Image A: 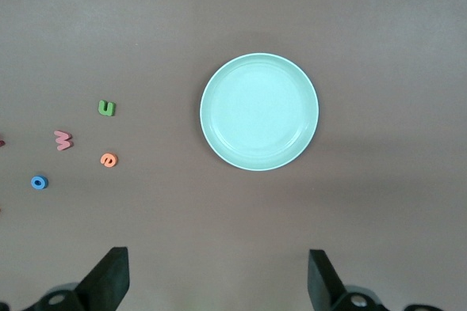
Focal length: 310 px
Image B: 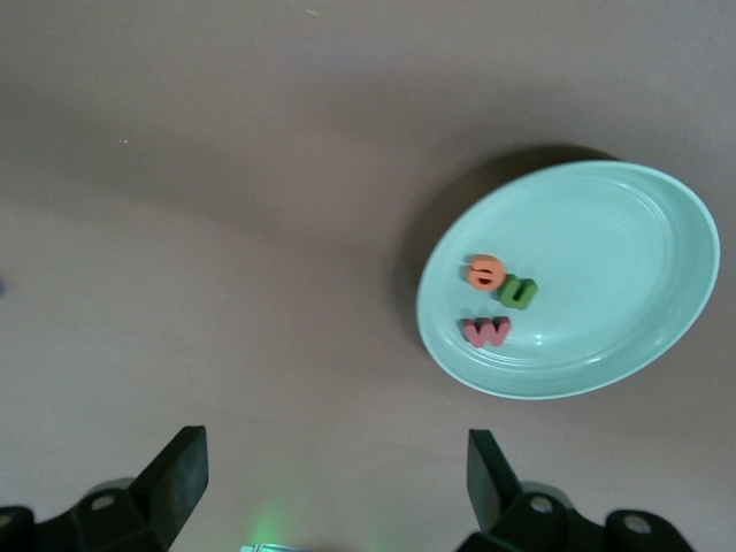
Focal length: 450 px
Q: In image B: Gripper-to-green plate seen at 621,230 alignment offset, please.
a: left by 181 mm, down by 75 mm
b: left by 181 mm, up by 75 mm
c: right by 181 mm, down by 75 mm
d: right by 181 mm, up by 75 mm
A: d
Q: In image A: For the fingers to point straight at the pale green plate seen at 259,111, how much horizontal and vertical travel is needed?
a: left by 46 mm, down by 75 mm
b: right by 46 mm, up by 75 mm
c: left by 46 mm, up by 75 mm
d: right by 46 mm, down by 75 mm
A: b
